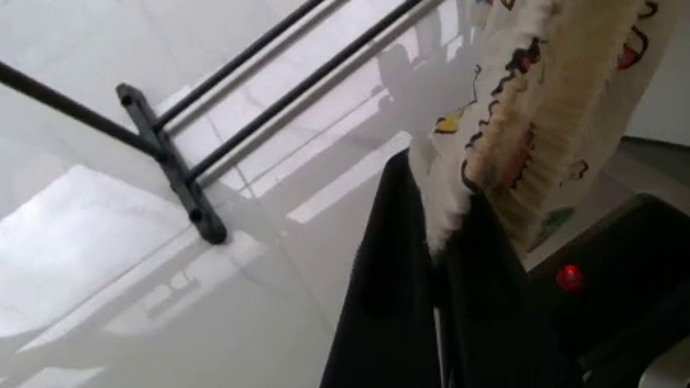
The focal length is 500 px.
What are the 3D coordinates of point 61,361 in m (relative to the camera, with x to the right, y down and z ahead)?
(-0.547, 0.325, 1.014)

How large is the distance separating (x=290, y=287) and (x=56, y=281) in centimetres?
50.1

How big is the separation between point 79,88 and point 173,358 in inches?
26.13

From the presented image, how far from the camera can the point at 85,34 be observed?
1227mm

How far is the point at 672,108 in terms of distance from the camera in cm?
83.9

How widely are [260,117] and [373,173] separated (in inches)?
10.75

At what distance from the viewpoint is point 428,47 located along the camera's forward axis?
3.290 ft

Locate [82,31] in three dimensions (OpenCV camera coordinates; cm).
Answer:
(-63.1, -39.6, 123.1)

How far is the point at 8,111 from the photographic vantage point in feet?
3.956

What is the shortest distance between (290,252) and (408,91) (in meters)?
0.392

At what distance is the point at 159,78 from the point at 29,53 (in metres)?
0.376

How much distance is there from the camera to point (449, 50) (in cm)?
99.0

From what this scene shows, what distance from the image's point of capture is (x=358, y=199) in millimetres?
948

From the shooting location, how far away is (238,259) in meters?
0.971

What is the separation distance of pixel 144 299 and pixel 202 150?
0.316 m

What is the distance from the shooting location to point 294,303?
925 millimetres

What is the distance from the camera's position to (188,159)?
3.512 ft

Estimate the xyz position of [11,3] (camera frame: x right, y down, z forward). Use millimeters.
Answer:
(-844, -486, 1303)
